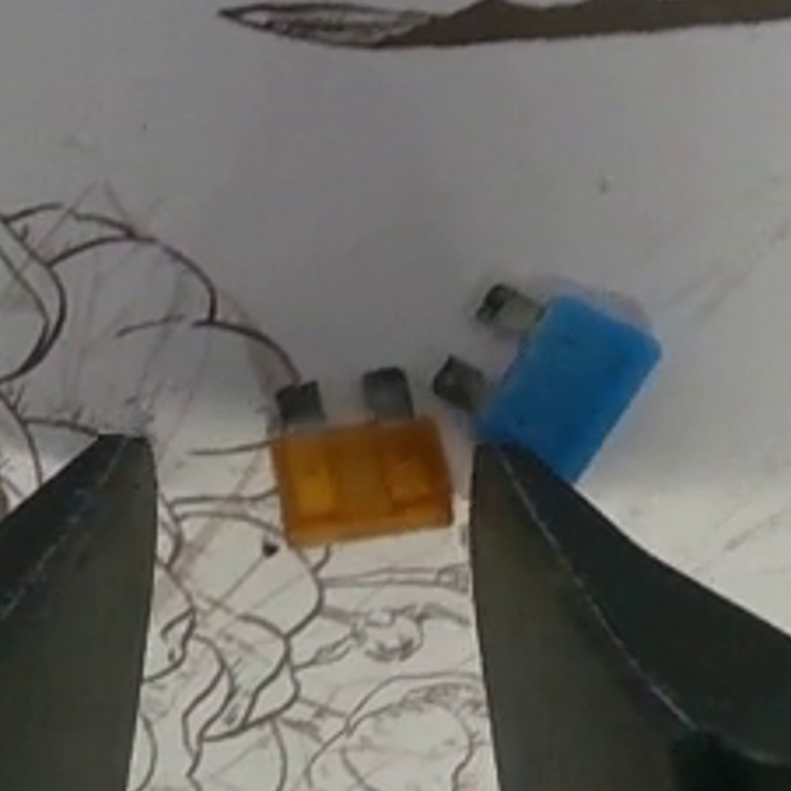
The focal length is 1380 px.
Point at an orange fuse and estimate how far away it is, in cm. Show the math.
Pixel: (372, 474)
Opposite edges: (274, 472), (443, 442)
Size in pixels = sqrt((443 - 274)^2 + (472 - 442)^2) = 172 px
Actual size ≈ 1.9 cm
Depth = focal length * actual size / size in pixels = 1380 * 1.9 / 172 = 15.2 cm
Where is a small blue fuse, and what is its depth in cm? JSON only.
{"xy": [582, 365], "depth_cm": 14.6}
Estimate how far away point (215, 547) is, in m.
0.159
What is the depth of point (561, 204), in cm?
14.2
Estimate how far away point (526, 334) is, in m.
0.147
